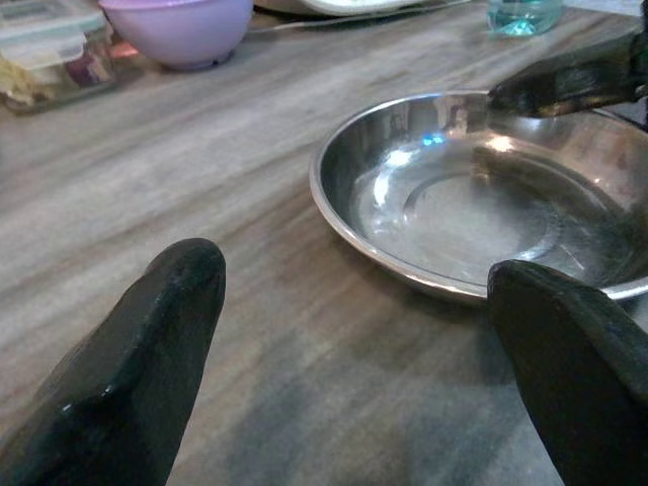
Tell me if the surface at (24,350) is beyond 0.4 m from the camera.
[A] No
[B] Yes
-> [A]
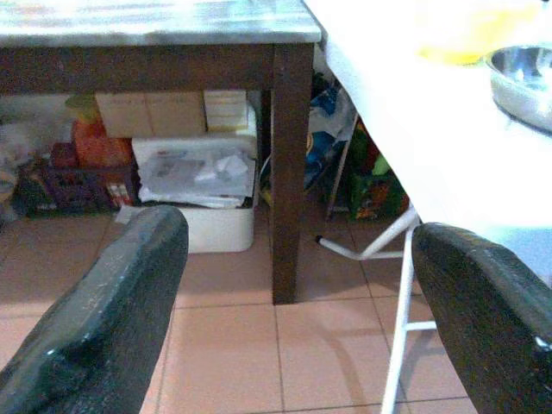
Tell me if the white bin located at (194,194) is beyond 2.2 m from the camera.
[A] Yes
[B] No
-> [B]
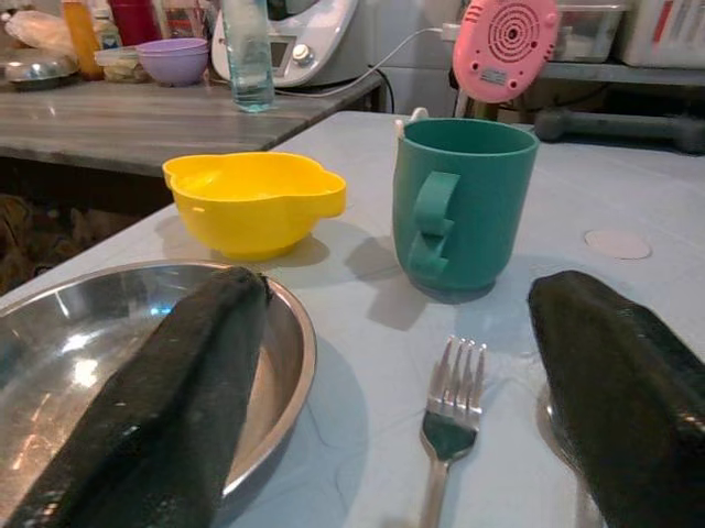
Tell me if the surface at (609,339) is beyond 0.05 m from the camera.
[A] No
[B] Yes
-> [B]
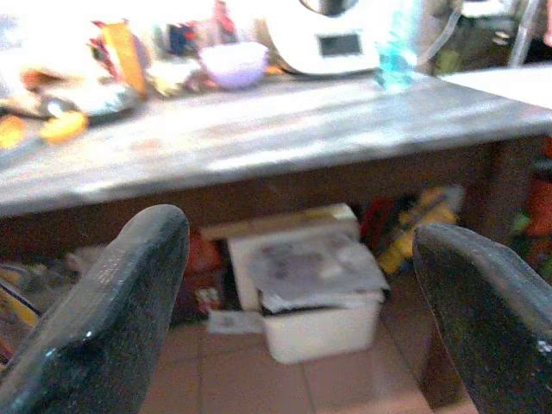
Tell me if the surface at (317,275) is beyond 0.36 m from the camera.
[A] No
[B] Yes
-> [B]
